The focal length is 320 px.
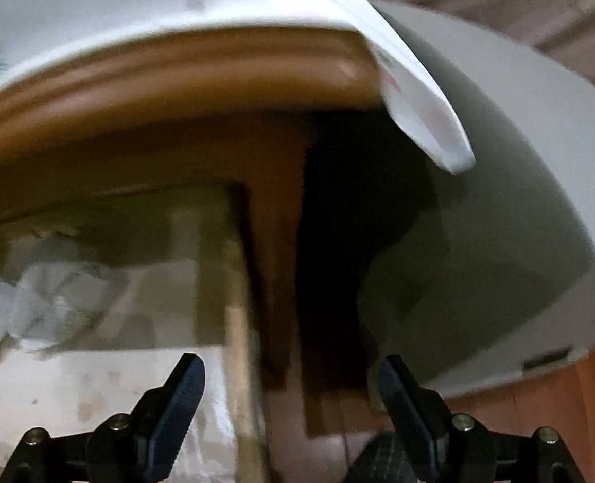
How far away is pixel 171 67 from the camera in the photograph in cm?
7.9

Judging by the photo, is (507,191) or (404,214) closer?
(507,191)

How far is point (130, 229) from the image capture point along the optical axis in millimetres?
303

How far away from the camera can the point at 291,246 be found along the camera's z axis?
20.7cm

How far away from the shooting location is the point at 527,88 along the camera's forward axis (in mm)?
162

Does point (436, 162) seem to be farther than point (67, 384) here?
No

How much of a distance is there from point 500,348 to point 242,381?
0.149 metres

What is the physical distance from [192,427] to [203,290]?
118 millimetres

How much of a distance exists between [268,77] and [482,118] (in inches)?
4.72

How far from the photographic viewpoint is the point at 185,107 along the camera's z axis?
0.281 ft

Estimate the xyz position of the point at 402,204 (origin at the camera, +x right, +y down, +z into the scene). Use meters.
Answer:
(0.089, -0.032, 0.259)

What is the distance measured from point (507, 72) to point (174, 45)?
0.750 feet

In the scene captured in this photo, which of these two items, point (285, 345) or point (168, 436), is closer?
point (168, 436)

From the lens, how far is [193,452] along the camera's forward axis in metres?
0.189

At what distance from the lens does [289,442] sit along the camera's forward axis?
404 mm

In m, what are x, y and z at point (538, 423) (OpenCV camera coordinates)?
(0.484, 0.341, 0.411)

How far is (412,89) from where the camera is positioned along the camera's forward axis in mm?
99

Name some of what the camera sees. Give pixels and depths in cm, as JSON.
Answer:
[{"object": "large white box", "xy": [528, 174], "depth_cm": 11.1}, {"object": "drawer", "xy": [240, 328], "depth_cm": 18.1}]
